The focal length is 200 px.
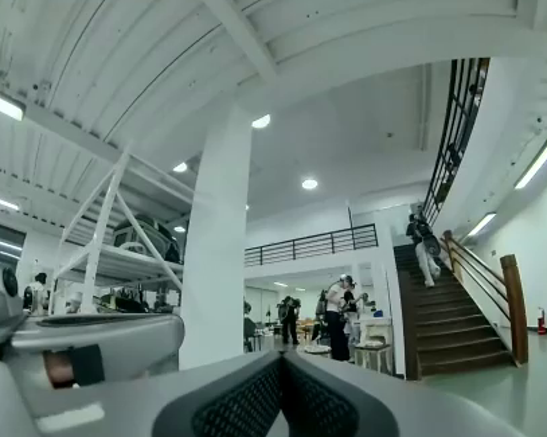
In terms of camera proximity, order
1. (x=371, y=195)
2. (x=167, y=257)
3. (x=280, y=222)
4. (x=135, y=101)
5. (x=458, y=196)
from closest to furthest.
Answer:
(x=167, y=257) → (x=135, y=101) → (x=458, y=196) → (x=371, y=195) → (x=280, y=222)

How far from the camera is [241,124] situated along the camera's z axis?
1.552m

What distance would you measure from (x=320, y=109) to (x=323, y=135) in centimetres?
86.3

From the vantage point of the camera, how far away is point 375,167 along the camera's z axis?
22.038 ft

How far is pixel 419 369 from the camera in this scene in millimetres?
1653

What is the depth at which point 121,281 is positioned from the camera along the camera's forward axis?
1.645 m

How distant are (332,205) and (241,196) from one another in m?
6.919

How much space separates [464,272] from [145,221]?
193.85 inches

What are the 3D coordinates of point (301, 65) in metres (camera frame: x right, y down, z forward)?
(0.190, -1.142, 1.367)

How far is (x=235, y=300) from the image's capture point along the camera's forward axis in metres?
1.044

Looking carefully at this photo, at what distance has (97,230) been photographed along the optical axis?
0.749m

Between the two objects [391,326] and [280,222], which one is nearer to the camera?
[391,326]

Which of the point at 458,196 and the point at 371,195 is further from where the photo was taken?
the point at 371,195

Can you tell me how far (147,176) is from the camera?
1.088 metres

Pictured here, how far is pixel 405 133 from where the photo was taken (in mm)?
5489

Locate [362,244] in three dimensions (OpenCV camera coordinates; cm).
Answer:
(312.9, 84.1, 677.2)

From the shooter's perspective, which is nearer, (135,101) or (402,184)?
(135,101)

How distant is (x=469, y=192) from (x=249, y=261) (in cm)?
744.6

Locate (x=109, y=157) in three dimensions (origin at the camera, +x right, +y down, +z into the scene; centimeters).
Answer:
(-190.7, -77.0, 206.4)

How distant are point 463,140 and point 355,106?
9.826ft

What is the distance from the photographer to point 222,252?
1.072 m

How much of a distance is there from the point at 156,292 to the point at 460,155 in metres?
8.828

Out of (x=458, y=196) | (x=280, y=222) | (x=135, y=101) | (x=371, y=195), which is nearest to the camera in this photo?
(x=135, y=101)
